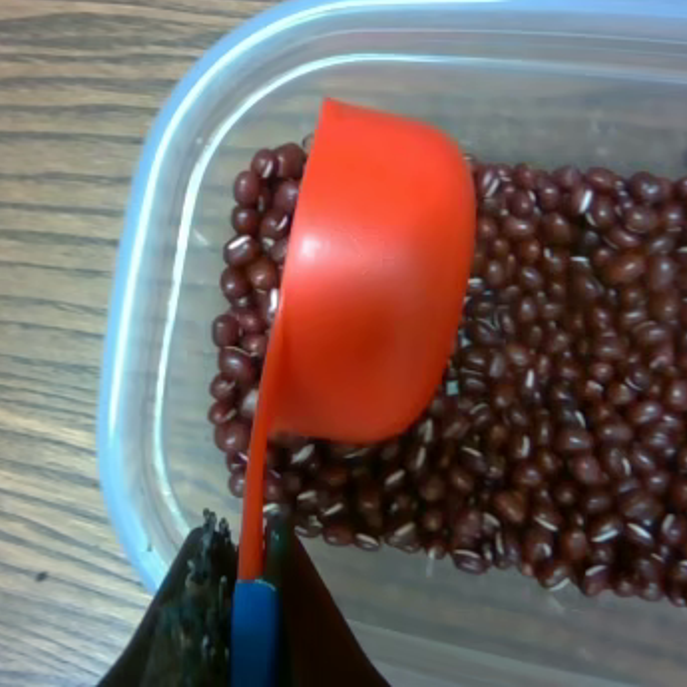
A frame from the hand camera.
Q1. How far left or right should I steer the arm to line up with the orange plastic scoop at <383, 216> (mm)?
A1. right: 19 mm

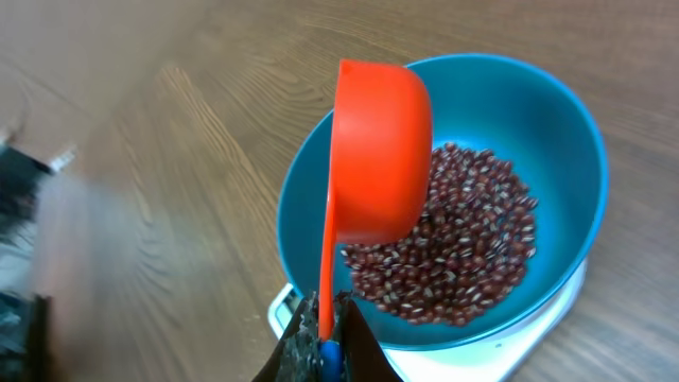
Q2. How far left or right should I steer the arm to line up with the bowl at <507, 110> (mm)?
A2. right: 101 mm

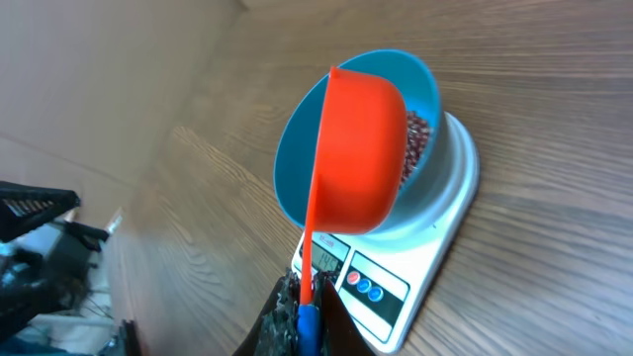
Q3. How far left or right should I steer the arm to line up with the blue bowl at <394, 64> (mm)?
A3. right: 69 mm

